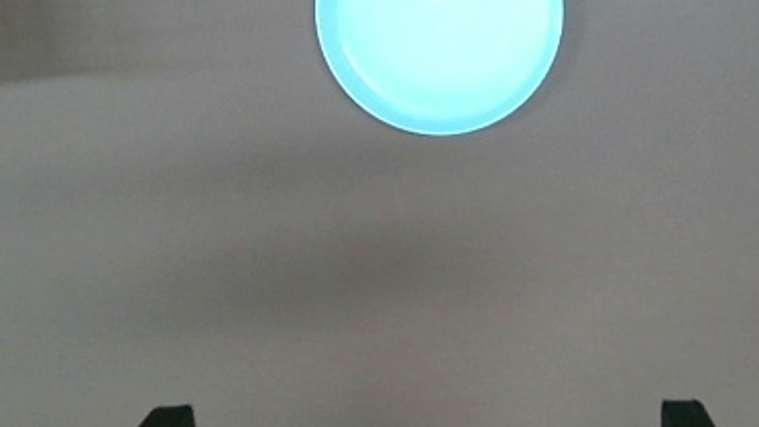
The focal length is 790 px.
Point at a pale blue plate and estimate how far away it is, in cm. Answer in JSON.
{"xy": [440, 11], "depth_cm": 60.0}
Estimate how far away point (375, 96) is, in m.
0.61
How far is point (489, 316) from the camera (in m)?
0.64
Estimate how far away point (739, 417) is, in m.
0.65
